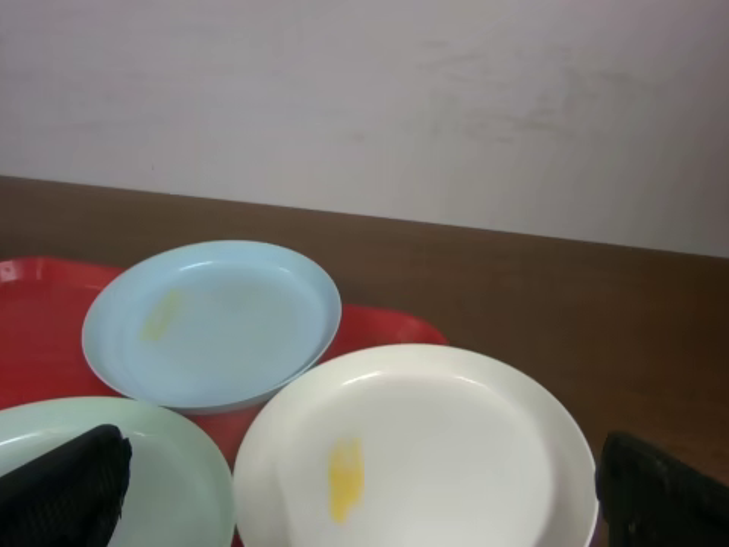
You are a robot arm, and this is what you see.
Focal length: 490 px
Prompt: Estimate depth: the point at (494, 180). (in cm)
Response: approximately 59.2 cm

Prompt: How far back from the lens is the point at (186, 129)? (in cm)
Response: approximately 60.4 cm

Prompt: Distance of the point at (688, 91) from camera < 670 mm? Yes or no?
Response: yes

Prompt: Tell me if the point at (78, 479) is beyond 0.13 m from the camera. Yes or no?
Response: no

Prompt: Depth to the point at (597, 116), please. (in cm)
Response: approximately 54.5 cm

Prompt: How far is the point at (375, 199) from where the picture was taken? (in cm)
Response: approximately 62.1 cm

